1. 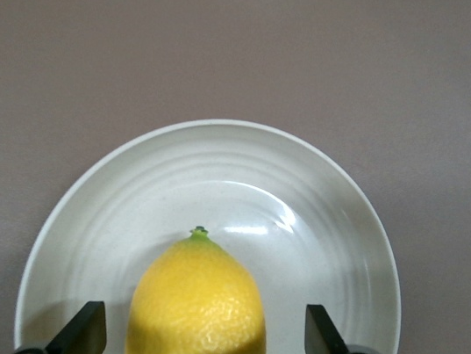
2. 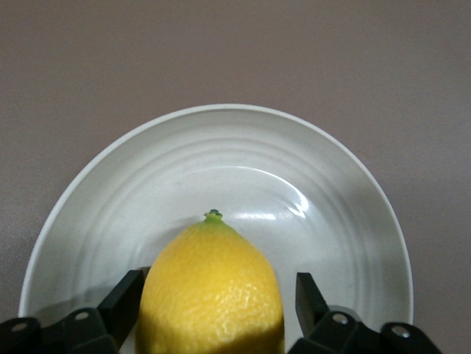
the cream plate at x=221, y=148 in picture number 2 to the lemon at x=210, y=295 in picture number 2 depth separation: 5.9 cm
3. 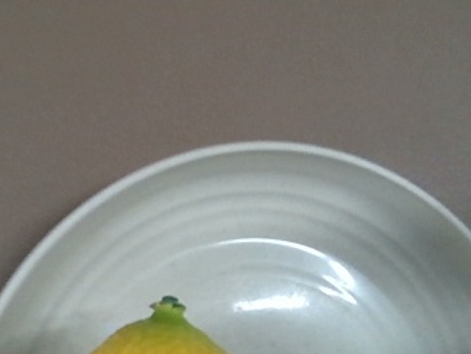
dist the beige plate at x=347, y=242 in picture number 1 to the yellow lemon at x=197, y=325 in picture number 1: 10.9 cm
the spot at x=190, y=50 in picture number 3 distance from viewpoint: 21.3 cm
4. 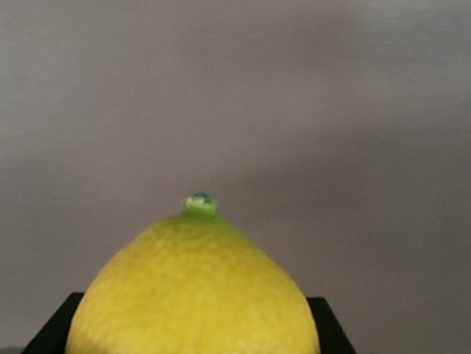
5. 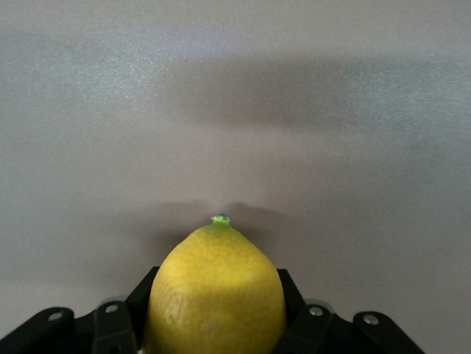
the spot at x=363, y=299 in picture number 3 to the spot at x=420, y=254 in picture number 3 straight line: 2.6 cm
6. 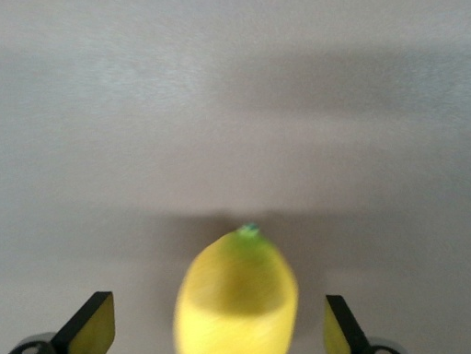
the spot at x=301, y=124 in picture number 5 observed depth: 14.8 cm
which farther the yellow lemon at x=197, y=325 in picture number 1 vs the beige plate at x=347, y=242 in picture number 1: the beige plate
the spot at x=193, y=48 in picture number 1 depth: 21.3 cm
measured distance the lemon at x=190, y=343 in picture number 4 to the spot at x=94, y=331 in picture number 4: 2.3 cm
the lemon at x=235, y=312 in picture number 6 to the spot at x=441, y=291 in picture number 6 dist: 13.5 cm
